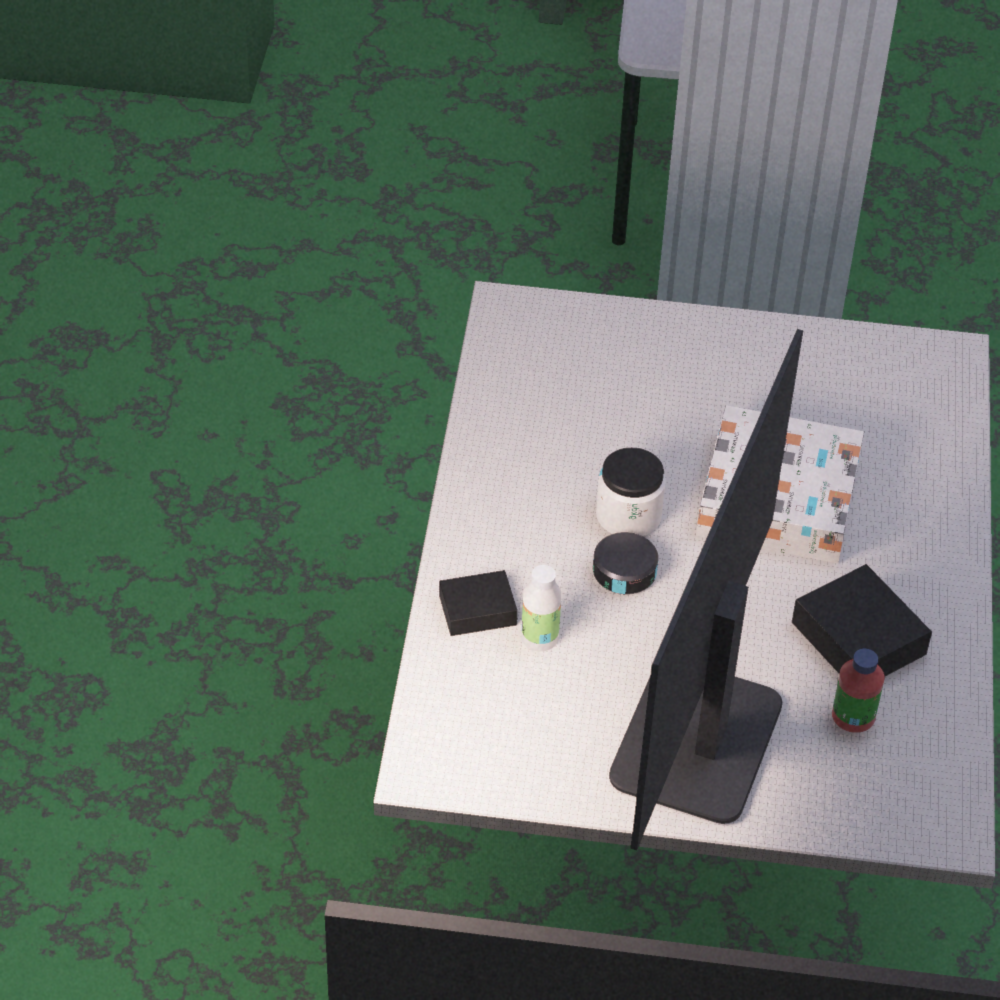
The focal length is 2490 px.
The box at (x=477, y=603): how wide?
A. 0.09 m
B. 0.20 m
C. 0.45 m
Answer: A
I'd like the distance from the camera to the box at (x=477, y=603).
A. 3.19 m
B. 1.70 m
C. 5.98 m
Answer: A
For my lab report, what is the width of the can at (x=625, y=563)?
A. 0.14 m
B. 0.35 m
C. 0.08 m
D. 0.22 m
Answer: C
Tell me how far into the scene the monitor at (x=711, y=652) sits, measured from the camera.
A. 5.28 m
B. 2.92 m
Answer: B
